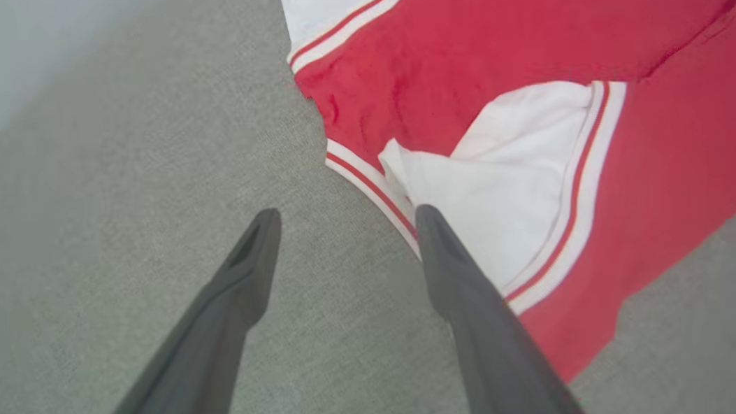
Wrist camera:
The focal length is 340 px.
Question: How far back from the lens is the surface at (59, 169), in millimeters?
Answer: 267 mm

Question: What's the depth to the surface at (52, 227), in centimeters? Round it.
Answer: 26 cm

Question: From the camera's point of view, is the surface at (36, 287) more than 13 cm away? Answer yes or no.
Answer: Yes

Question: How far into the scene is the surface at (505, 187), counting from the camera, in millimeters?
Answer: 190 mm

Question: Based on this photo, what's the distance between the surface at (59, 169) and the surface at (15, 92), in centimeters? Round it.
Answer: 29 cm

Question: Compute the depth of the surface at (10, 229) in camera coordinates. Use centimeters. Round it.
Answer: 27 cm

